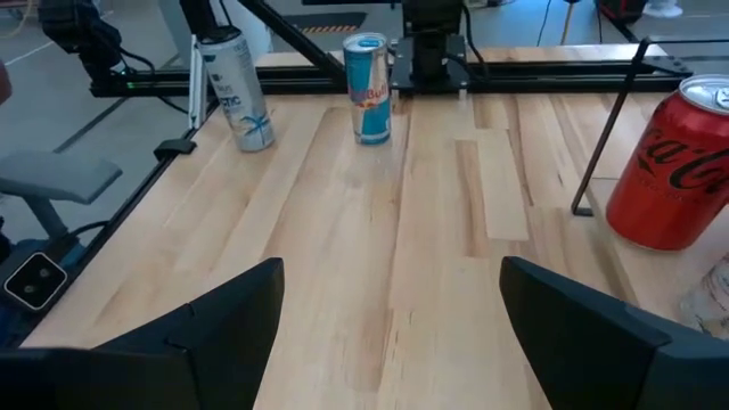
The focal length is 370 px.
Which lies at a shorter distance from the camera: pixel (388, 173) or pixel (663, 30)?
Pixel (388, 173)
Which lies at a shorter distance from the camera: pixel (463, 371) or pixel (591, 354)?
Pixel (591, 354)
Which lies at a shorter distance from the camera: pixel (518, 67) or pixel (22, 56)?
Pixel (518, 67)
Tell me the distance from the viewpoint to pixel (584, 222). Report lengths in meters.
0.385 m
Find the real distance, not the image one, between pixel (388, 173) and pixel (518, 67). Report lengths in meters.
0.327 m
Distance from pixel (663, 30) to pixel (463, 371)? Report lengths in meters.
3.544 m
